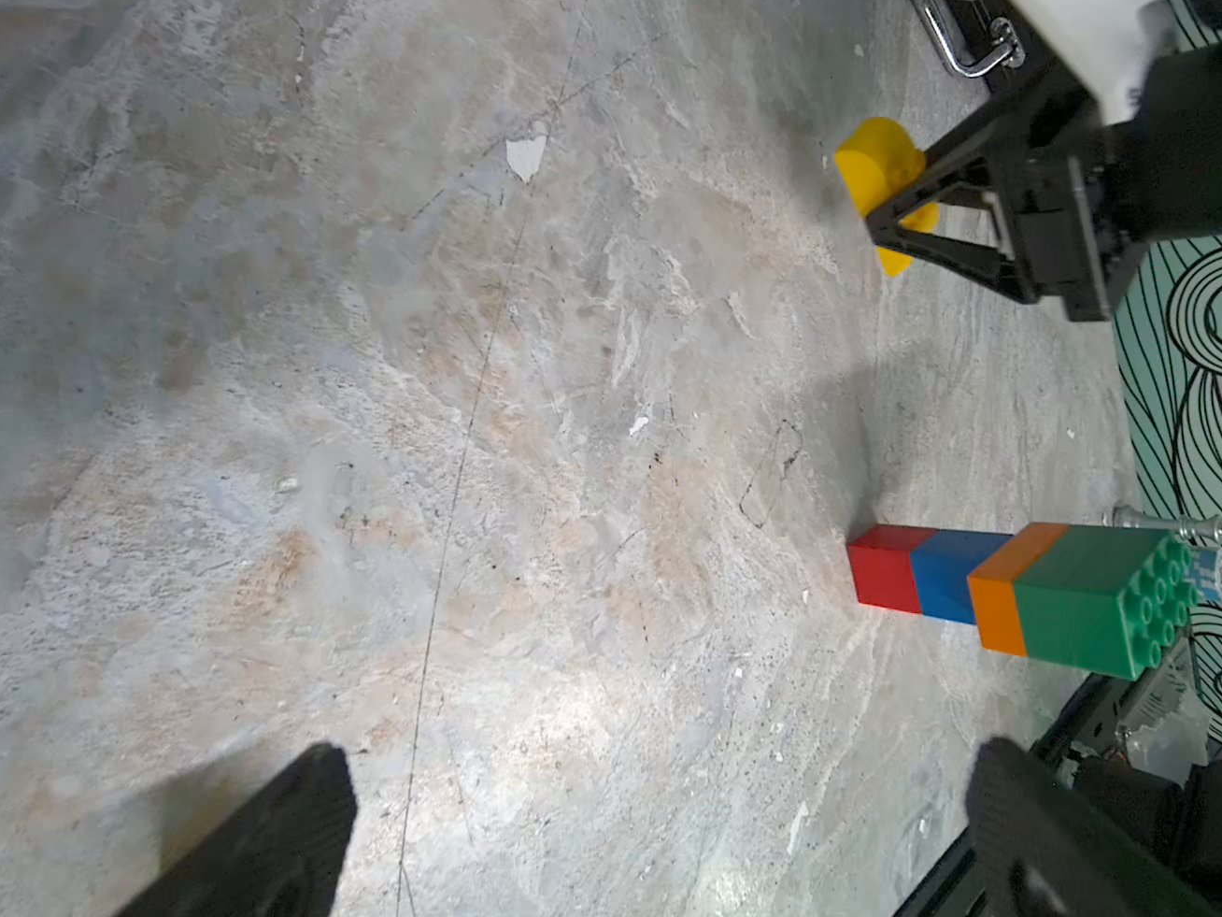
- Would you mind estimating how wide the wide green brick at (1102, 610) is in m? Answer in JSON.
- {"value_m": 0.068}
